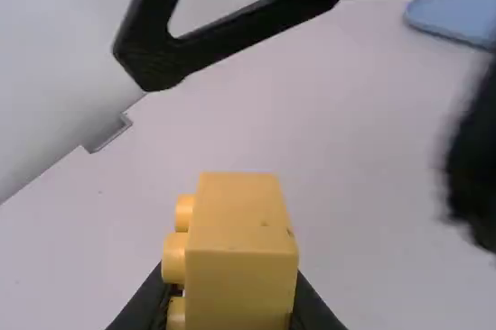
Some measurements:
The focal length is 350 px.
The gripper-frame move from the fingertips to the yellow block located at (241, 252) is 0.1in to the right, 1.1in up and 0.9in back.
